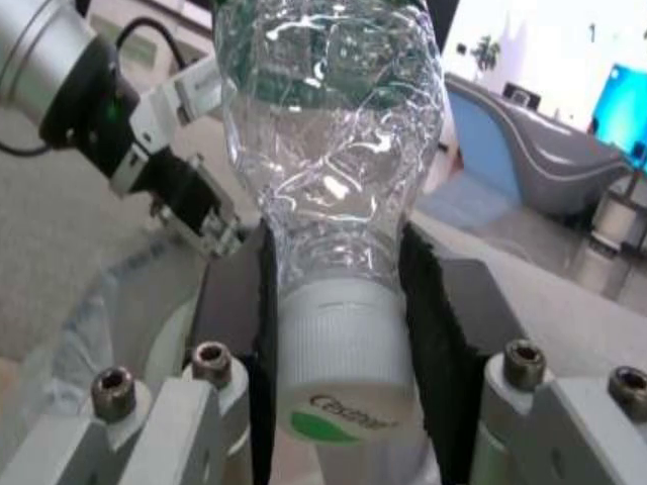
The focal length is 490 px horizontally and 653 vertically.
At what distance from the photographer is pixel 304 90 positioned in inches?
4.99

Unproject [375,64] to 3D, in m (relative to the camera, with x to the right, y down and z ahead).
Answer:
(0.013, -0.035, 0.130)

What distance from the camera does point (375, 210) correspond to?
0.12 meters

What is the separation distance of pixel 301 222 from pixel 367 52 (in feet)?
0.13

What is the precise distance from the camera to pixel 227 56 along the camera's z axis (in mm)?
134

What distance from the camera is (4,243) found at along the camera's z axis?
3.509 feet

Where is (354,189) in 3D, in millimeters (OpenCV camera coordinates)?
(7, -10, 124)

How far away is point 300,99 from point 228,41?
0.084 ft

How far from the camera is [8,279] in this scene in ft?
3.20

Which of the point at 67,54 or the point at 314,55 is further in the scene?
the point at 67,54

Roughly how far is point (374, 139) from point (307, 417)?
55 mm

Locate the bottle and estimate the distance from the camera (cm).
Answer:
(324, 150), 12.5 cm

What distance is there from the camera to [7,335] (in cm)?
85.0

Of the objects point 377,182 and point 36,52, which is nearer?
point 377,182

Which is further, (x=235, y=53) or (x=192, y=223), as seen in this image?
(x=192, y=223)

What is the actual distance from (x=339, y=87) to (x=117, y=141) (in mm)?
271

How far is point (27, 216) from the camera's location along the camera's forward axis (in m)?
1.19

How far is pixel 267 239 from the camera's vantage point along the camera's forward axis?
4.73 inches
